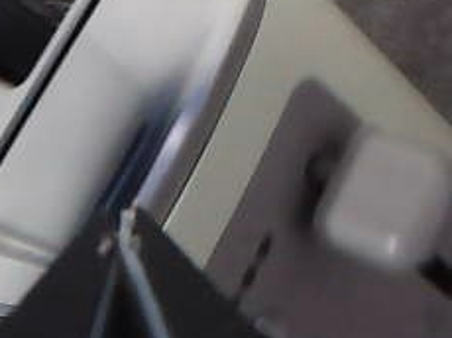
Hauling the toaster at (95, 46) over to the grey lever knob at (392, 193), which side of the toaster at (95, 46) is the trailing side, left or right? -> left
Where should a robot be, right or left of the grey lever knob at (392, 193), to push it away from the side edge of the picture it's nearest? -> right
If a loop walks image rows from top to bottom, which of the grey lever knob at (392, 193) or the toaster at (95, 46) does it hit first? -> the toaster
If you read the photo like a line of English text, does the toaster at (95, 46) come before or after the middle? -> before
